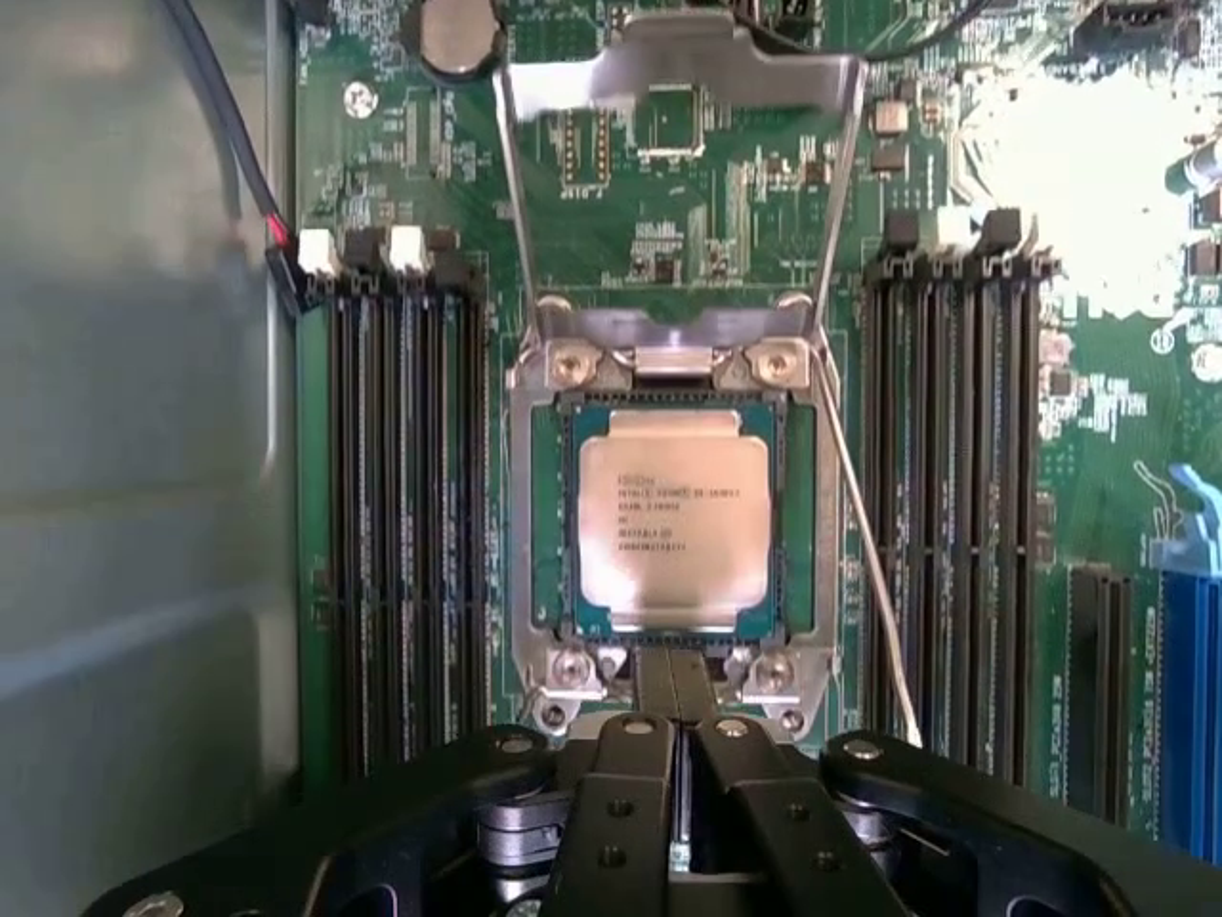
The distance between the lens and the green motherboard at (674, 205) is 17.7 cm.
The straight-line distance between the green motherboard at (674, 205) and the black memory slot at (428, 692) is 13.1 cm.
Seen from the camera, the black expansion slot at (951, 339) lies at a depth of 17.0 cm.
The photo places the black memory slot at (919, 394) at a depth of 17.1 cm.
